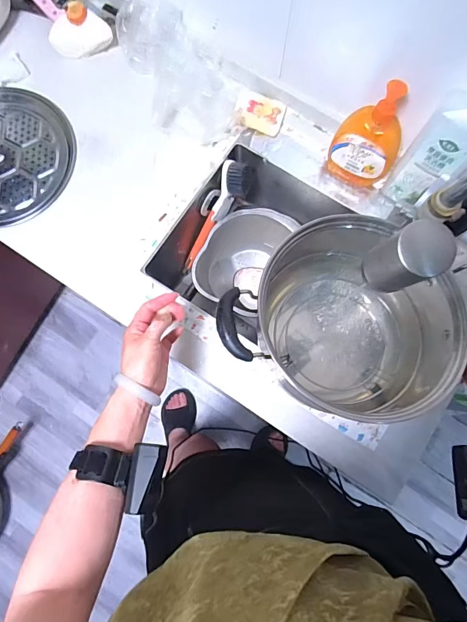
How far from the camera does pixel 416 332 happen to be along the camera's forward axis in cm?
61.2

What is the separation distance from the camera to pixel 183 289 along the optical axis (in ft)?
2.755

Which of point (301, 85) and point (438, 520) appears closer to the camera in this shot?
point (438, 520)

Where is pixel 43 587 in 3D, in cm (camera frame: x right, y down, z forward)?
(-16.4, 23.9, 33.2)

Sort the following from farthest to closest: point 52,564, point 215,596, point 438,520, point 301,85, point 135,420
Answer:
point 301,85 > point 438,520 > point 135,420 > point 52,564 > point 215,596

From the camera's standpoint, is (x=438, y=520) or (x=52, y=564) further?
(x=438, y=520)

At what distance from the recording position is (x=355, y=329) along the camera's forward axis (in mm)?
637

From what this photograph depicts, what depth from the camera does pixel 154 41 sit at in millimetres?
686

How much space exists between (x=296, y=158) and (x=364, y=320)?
0.327m

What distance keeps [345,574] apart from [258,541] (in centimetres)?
7.8

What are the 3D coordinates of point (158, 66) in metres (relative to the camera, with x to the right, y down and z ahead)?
(-0.136, -0.445, 0.702)

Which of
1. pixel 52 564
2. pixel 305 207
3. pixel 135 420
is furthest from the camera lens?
pixel 305 207

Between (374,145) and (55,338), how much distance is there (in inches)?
47.53

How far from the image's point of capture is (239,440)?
132.3 cm

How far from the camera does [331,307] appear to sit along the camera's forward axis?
0.650 metres

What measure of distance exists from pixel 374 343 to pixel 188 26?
26.10 inches

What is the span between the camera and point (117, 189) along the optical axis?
0.715 meters

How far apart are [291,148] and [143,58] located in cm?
32.1

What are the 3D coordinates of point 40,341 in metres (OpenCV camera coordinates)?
(-0.689, 0.109, 1.375)

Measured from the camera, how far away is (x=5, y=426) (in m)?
1.340

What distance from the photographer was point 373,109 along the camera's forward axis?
1.920 feet

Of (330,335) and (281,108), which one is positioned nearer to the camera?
(330,335)

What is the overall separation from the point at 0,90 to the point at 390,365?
87.2 centimetres
